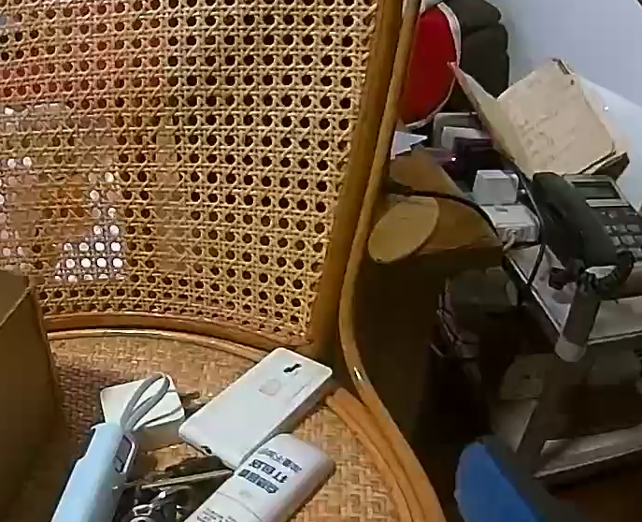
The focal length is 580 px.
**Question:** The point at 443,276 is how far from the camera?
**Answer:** About 0.559 m from the camera.

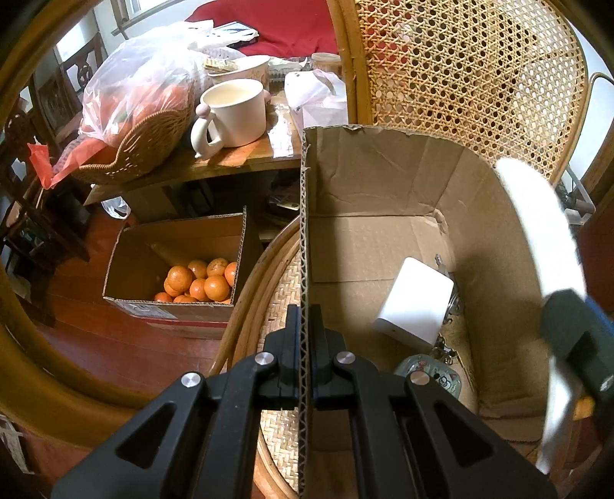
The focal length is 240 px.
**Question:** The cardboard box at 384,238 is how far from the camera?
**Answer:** About 0.226 m from the camera.

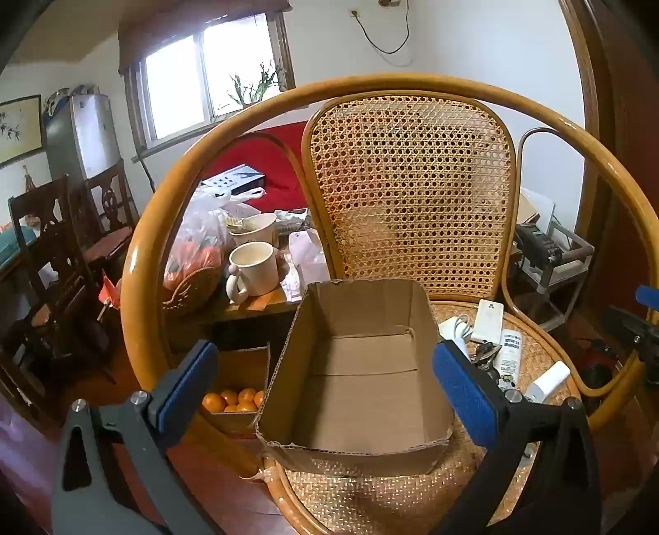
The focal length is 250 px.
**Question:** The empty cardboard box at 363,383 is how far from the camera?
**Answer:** About 0.311 m from the camera.

